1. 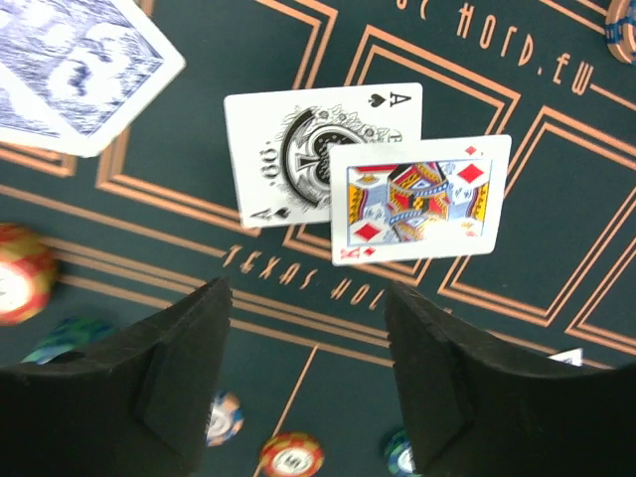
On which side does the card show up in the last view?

Right.

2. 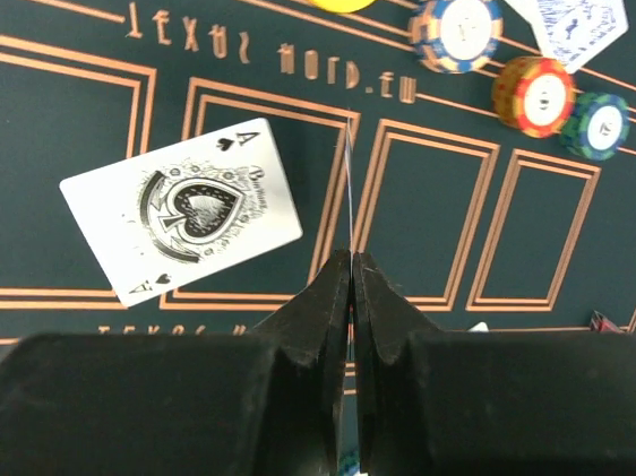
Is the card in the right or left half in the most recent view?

Left.

